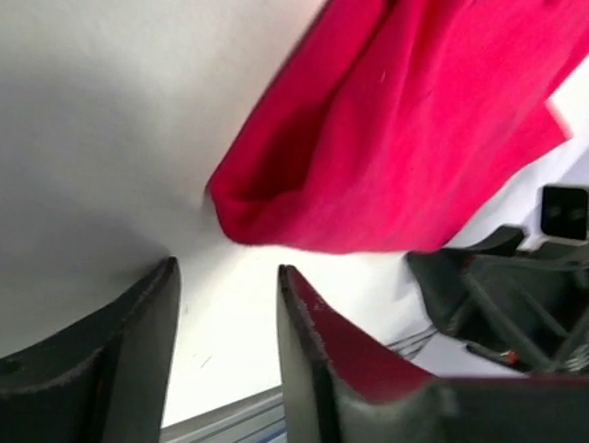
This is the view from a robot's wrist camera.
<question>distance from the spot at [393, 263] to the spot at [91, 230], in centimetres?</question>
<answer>25.5</answer>
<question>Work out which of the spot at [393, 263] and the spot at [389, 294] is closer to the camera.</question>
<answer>spot at [393, 263]</answer>
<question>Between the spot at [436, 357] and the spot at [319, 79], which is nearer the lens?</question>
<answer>spot at [319, 79]</answer>
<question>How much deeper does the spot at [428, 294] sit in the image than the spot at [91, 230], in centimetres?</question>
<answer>24.8</answer>
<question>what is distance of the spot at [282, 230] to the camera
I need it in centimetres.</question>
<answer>13.3</answer>
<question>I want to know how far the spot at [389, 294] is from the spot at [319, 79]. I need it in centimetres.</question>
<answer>30.0</answer>
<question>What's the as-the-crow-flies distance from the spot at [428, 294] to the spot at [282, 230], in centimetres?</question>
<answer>25.1</answer>
